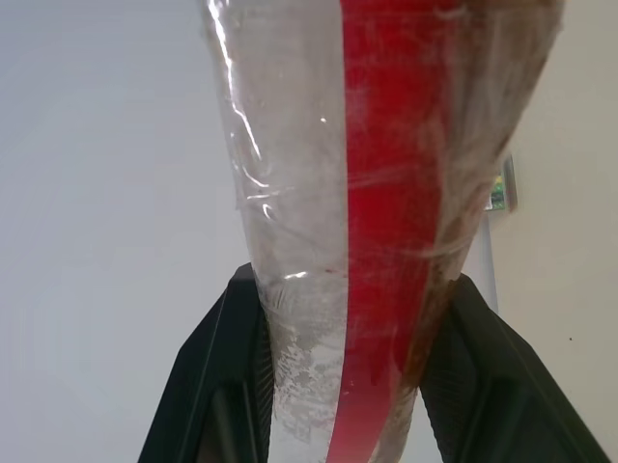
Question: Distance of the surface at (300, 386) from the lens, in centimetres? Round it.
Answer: approx. 8 cm

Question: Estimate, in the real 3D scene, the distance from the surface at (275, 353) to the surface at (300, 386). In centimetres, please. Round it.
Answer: approx. 1 cm

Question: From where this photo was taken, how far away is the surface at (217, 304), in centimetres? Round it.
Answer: approx. 7 cm

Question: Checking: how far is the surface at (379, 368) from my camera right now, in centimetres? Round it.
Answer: approx. 7 cm

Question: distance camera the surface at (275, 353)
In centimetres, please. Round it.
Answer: approx. 8 cm

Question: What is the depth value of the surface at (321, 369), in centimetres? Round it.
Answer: approx. 8 cm

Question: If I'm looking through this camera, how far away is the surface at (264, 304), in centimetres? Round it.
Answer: approx. 7 cm

